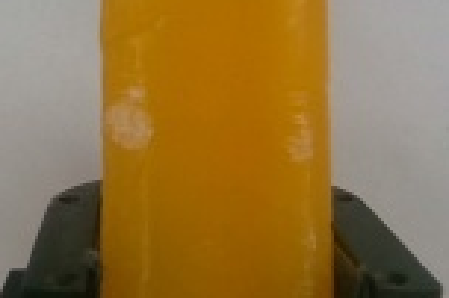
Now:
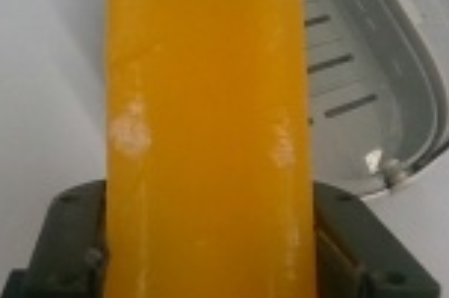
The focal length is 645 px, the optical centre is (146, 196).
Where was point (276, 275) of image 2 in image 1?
moved
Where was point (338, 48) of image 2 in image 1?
out of view
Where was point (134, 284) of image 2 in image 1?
moved
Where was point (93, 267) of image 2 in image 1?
on the gripper
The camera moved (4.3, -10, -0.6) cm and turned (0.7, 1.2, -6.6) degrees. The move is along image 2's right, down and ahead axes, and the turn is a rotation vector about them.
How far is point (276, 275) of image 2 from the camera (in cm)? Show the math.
In image 1: it moved, so can't triangulate
Estimated depth ≈ 8.5 cm
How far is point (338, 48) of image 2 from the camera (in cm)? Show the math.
In image 1: out of view, so can't triangulate
Estimated depth ≈ 21.8 cm
